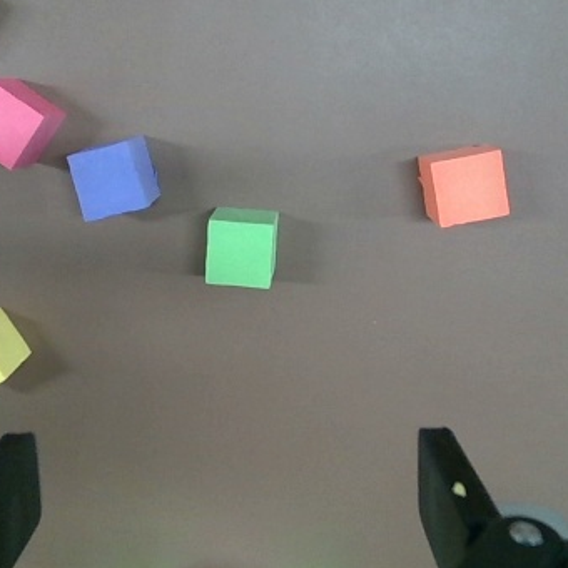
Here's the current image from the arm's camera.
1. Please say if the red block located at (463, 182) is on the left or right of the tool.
Right.
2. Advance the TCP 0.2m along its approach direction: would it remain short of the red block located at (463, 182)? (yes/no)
yes
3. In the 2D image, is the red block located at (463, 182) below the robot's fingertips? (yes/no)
No.
